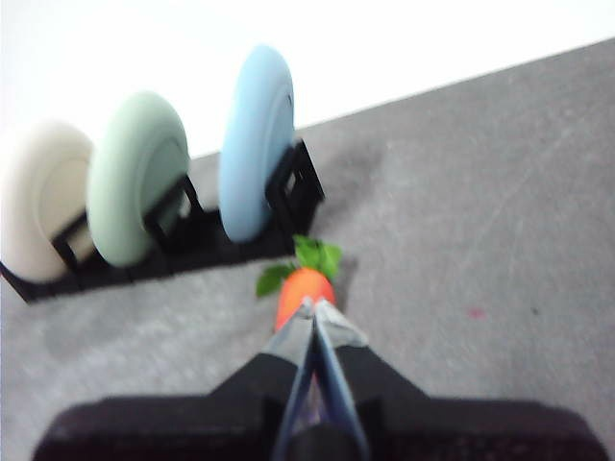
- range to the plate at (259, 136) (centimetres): 38.0
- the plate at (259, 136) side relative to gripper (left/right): left
